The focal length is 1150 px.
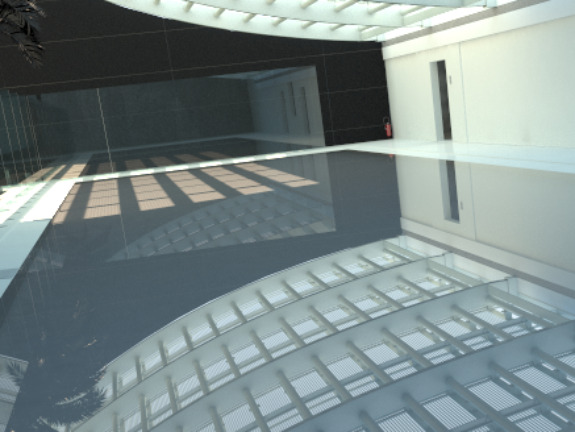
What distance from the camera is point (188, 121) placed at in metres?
39.6

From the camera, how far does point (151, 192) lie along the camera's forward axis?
27.5 metres

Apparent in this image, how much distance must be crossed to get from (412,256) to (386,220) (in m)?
3.71

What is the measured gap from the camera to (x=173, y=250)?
14894mm

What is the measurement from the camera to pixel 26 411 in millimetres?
7029

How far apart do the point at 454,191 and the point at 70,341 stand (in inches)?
407

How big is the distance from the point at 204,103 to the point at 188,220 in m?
21.0

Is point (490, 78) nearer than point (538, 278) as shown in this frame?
No

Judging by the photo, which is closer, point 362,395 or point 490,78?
point 362,395

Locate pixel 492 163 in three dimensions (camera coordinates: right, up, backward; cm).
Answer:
(415, 105, -2376)

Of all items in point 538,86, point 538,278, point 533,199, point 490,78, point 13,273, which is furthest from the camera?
point 490,78

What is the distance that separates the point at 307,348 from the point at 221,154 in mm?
32199

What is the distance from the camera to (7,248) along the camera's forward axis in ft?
58.3

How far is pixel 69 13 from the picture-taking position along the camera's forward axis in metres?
40.2

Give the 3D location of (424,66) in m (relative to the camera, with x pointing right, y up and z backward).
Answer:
(4.19, 4.41, -36.50)

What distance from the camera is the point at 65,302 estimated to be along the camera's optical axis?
37.7ft

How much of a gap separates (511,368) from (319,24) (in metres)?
35.0

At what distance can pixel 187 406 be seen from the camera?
261 inches

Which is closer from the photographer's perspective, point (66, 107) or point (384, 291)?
point (384, 291)

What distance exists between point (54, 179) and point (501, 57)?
16.3m

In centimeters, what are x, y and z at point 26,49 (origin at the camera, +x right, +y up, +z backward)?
(-822, 504, -4008)

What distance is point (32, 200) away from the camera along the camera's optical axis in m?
29.2

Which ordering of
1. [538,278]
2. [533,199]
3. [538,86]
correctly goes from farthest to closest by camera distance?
[538,86] → [533,199] → [538,278]
